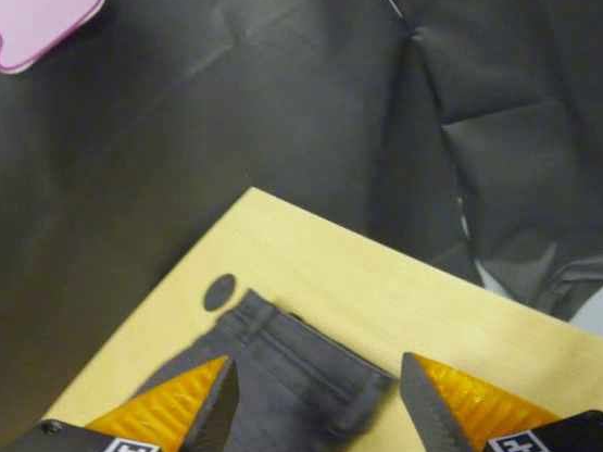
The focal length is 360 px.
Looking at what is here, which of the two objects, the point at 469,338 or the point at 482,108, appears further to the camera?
the point at 482,108

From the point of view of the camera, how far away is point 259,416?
0.205 m

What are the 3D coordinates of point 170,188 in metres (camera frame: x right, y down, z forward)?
(-0.178, -0.057, 0.442)

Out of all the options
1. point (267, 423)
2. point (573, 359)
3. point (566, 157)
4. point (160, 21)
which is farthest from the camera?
point (566, 157)

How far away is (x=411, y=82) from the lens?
1.709 feet

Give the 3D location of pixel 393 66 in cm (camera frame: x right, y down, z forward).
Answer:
(14.6, -28.8, 48.6)

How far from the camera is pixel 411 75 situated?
516 mm

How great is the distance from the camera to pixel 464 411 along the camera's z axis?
88mm

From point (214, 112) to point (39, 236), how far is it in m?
0.295

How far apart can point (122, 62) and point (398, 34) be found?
0.419 meters

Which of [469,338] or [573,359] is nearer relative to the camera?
[573,359]

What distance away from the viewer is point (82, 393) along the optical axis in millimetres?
400

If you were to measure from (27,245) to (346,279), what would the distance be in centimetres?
37.9

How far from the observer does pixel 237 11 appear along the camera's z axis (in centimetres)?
37.7

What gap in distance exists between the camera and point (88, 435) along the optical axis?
64mm

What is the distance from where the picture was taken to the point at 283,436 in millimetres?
181

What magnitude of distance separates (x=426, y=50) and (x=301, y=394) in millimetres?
590

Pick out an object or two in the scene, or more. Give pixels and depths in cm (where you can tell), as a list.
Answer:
- table [592,386]
- dark grey round cap [220,291]: 36.8 cm
